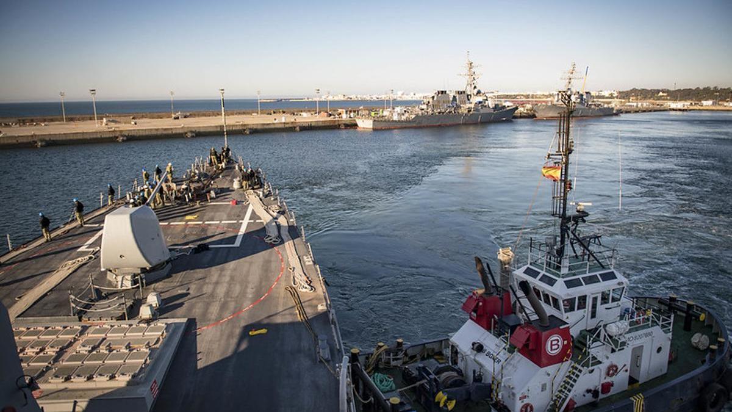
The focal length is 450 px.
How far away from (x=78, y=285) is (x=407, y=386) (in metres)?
15.8

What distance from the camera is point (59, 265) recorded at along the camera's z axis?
2386cm

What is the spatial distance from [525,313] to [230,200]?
2878 cm

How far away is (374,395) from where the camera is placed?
606 inches

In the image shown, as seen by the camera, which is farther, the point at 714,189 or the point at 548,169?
the point at 714,189

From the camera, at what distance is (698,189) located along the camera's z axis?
190ft

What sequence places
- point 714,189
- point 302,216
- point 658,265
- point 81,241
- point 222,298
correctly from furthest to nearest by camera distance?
point 714,189 → point 302,216 → point 658,265 → point 81,241 → point 222,298

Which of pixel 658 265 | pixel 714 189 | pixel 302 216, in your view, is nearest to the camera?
pixel 658 265

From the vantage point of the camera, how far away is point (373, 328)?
88.9 feet

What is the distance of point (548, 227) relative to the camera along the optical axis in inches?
1695

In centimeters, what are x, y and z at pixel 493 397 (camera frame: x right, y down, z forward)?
(461, 695, 1645)

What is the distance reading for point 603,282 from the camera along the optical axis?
17.3m

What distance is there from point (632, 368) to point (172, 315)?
18537mm

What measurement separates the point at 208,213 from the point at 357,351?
2201cm

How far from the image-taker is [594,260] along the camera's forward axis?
1883 centimetres

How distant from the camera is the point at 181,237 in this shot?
1123 inches

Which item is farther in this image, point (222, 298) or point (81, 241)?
point (81, 241)

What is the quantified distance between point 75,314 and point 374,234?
27254 mm

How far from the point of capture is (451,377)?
1719 centimetres

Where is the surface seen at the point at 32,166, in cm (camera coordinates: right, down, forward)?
(-5741, -672, 7812)

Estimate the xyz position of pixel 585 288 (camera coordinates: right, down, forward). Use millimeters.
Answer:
(8263, 3094, 17047)

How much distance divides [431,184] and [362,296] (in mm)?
35775
